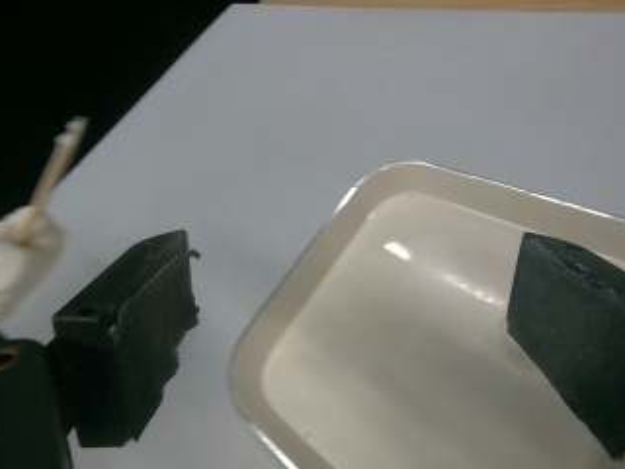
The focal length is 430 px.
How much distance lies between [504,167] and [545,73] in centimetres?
6.9

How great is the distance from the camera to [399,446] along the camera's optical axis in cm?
16.8

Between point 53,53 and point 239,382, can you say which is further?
point 53,53

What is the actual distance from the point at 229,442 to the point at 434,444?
0.315 feet

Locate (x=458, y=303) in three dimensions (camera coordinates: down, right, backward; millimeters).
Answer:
(31, 65, -189)

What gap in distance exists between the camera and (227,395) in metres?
0.216

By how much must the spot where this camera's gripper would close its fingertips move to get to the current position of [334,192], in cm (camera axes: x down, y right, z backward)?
(-3.2, 0.6, -14.7)

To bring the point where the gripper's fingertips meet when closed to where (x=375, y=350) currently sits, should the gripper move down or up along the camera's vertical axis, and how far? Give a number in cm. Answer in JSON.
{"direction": "down", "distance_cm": 4.6}

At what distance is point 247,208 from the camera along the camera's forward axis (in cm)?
28.6

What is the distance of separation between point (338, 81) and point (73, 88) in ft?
1.590

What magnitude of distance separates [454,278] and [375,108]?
139 millimetres

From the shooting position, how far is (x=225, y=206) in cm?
29.7

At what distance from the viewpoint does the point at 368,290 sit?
0.212 m

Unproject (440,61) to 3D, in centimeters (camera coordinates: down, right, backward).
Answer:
(-11.5, 8.5, -28.3)

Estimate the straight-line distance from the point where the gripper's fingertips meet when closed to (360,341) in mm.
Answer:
98

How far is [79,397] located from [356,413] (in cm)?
13.9

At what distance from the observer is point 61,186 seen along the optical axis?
1.395 feet

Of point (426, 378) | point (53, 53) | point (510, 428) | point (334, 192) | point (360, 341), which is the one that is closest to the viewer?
point (510, 428)

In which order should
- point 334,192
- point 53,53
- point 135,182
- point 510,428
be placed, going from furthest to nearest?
point 53,53, point 135,182, point 334,192, point 510,428

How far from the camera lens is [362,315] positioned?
206 mm

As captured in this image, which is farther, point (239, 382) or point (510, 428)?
point (239, 382)

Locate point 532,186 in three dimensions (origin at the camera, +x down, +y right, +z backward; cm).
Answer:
(-2.3, 10.7, -20.6)

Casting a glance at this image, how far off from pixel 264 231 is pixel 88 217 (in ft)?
0.634

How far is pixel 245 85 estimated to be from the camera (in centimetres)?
37.6

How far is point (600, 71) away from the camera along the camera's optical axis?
0.739 ft

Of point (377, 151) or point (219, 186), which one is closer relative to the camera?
point (377, 151)

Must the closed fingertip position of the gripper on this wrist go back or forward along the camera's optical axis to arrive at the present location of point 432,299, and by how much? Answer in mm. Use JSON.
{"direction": "forward", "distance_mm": 83}
